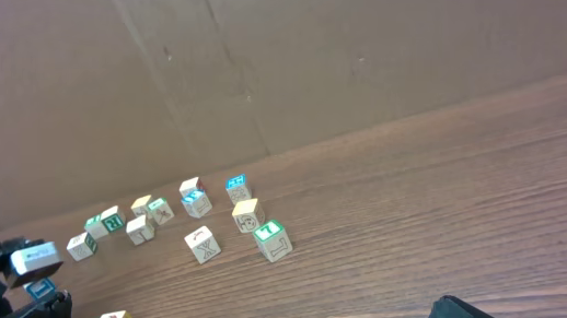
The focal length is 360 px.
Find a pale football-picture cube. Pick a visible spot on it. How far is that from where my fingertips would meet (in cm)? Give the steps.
Where the fingertips would meet: pixel (260, 313), depth ~ 9.5 cm
Pale football-picture cube: pixel (200, 239), depth ~ 43.2 cm
Forward = object depth - fingertip depth = 43.2 - 9.5 = 33.7 cm
Right of the fingertips ~ -7.4 cm
Down from the fingertips ~ 3.4 cm
Straight-line distance = sqrt(forward**2 + right**2 + down**2) = sqrt(33.7**2 + (-7.4)**2 + 3.4**2) = 34.7 cm
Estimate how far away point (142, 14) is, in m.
0.559
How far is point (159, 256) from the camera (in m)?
0.494
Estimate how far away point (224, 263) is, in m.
0.423
